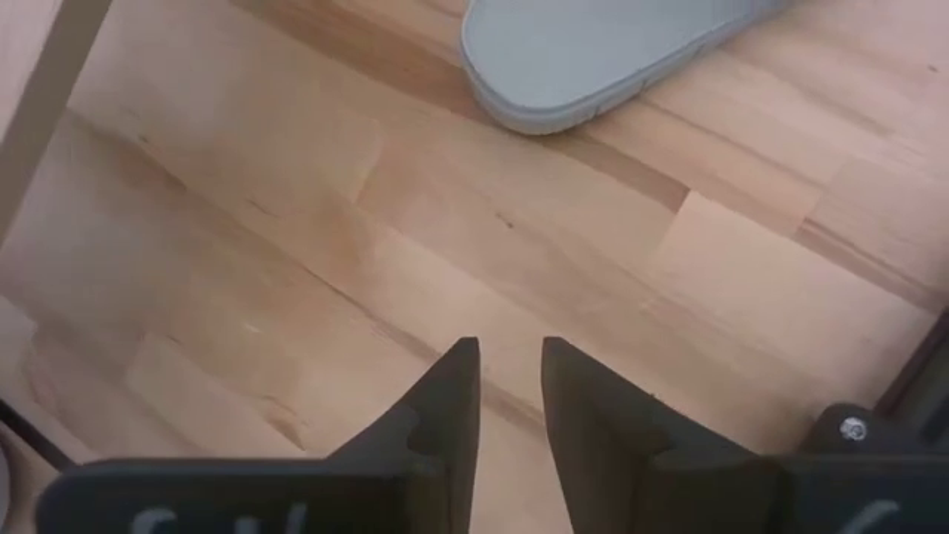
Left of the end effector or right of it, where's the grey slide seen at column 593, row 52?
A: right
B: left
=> A
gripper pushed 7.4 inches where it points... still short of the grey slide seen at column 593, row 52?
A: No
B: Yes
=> A
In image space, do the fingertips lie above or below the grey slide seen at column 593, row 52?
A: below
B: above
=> A
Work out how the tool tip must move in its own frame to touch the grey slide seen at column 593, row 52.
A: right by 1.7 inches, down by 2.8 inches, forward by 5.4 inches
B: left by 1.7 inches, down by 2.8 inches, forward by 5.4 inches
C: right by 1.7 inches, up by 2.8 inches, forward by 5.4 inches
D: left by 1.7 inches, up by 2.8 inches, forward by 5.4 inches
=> C
